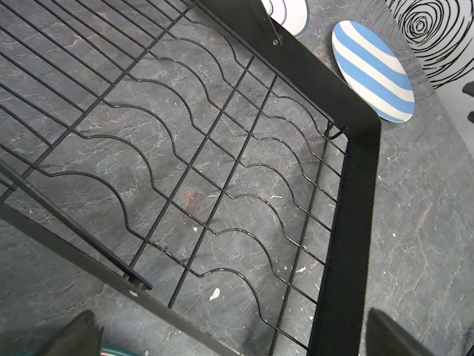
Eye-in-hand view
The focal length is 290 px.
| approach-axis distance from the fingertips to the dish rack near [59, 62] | 191mm |
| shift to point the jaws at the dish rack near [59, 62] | 150mm left, then 46mm up |
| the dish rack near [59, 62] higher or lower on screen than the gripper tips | higher |
